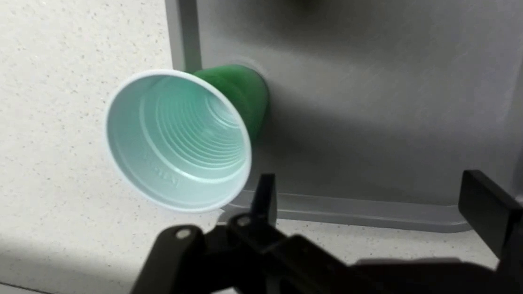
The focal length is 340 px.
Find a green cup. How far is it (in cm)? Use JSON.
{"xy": [178, 141], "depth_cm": 24.3}
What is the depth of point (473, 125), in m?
0.292
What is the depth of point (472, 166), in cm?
30.7
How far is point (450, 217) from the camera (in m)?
0.327
